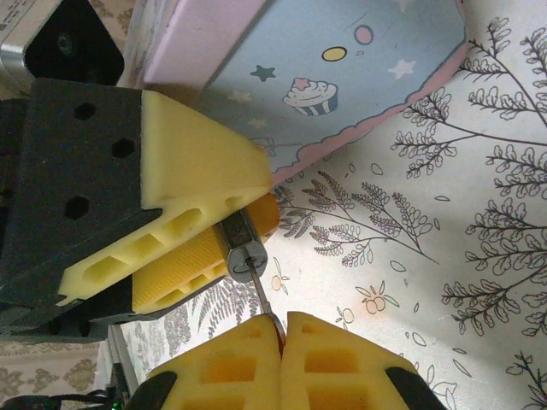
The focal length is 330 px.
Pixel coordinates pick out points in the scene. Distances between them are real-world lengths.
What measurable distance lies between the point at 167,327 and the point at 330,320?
229 mm

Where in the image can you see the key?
(261, 295)

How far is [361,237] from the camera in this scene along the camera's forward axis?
12.9cm

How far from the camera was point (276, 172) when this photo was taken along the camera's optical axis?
145mm

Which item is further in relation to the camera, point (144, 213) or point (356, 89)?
point (356, 89)

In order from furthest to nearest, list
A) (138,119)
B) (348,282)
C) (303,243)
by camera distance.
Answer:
(303,243)
(348,282)
(138,119)

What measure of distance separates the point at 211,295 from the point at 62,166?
178 mm

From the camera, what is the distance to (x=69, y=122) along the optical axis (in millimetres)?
85

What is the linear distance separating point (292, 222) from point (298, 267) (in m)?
0.02

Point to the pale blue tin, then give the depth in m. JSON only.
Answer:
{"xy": [342, 77], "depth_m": 0.097}

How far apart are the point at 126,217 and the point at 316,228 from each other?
0.312ft

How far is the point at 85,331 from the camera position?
0.12m

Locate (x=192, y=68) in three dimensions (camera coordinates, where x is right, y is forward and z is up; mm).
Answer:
(-22, 89, 37)

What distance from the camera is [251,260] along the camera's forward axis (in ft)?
0.35

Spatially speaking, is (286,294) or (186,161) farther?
(286,294)

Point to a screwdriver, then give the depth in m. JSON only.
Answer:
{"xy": [243, 243], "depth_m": 0.098}

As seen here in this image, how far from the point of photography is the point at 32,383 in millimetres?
624

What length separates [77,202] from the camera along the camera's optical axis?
0.08 metres

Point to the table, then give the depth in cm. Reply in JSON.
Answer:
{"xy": [444, 256], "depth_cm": 10.1}

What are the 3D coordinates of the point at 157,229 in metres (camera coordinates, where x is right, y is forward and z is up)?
(-0.030, 0.085, -0.006)

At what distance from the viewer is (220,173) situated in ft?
0.29
